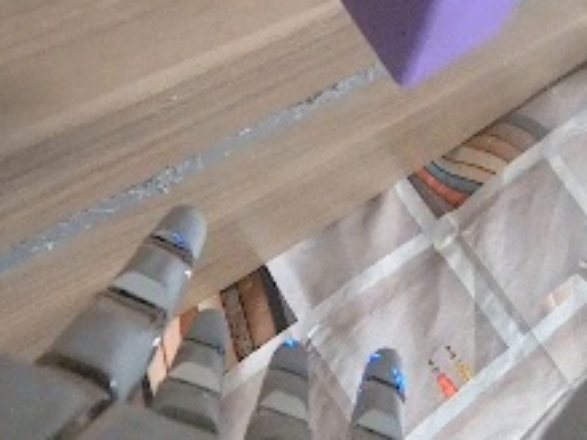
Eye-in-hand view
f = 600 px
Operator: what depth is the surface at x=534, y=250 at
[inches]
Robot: 24.8 inches
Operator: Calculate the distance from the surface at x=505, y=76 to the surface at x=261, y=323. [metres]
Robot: 0.321 metres
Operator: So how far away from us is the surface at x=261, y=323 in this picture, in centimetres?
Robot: 57.5 centimetres
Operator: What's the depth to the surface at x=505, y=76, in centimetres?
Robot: 57.7 centimetres
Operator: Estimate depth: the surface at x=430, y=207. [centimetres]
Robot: 65.4 centimetres
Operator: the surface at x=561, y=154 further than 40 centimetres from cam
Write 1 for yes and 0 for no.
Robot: 1
